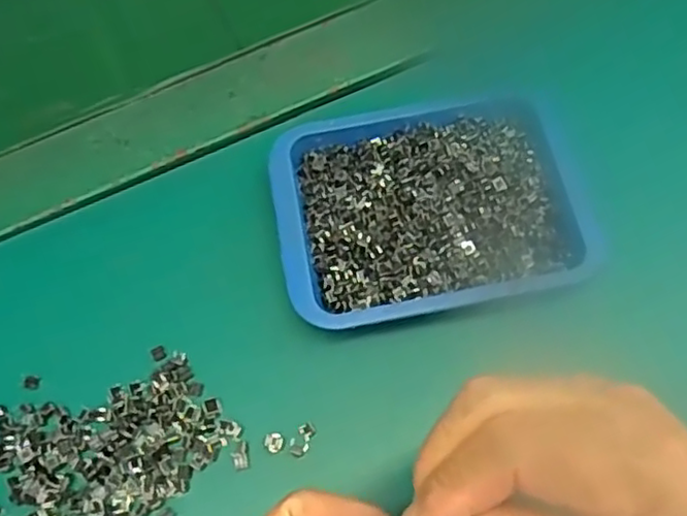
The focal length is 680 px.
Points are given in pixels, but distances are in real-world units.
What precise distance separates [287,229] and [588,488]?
20.7cm

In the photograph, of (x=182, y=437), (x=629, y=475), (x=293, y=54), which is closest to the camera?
(x=629, y=475)

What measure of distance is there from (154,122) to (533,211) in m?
0.22

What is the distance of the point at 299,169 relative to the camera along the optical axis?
1.216 feet

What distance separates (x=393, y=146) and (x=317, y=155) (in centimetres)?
4.2

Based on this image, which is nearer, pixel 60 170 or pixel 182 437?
pixel 182 437

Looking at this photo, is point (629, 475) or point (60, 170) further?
point (60, 170)

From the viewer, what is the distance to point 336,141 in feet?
1.24

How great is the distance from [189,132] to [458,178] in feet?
0.52

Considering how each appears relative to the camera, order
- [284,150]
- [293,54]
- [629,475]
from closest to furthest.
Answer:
[629,475]
[284,150]
[293,54]

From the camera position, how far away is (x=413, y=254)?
1.113 feet

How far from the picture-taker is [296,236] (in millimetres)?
347

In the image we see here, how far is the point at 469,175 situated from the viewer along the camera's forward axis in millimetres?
354

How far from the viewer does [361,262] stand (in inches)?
13.54

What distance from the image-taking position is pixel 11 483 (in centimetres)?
32.4

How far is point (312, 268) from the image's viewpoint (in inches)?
13.55

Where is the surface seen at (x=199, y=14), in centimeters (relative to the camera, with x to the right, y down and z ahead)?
(-9.3, -15.7, 44.1)

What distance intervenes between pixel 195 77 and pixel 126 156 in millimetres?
62

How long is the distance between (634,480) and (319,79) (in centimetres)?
29.3

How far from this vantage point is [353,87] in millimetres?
406

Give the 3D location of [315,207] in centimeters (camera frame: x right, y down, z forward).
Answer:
(-1.5, -2.6, 35.9)

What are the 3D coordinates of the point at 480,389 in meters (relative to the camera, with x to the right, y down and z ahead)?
(0.040, 0.038, 0.199)

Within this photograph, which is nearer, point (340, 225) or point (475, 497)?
point (475, 497)
